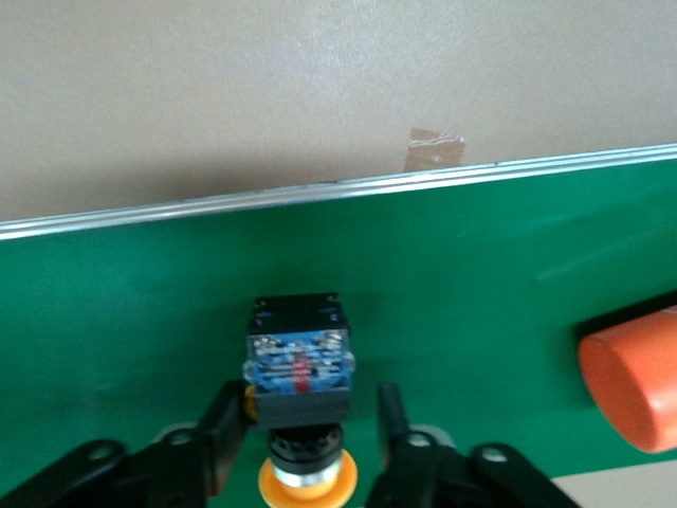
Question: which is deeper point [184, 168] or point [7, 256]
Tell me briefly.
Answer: Comparing point [7, 256] and point [184, 168], the more distant object is point [184, 168].

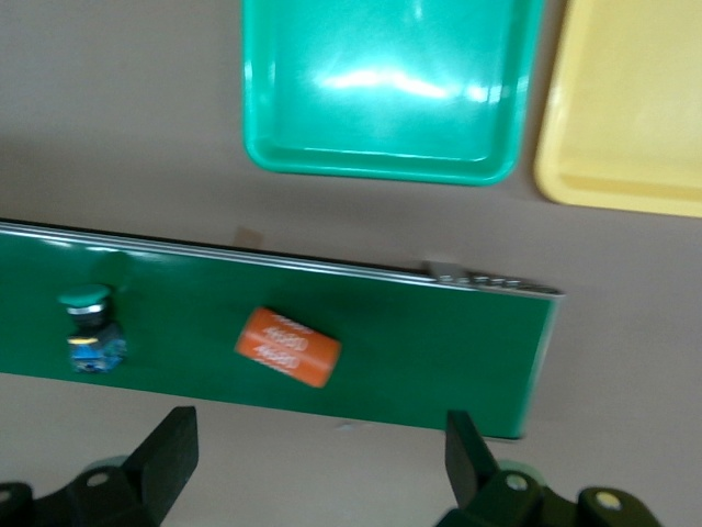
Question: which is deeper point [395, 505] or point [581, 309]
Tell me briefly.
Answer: Comparing point [581, 309] and point [395, 505], the more distant object is point [395, 505].

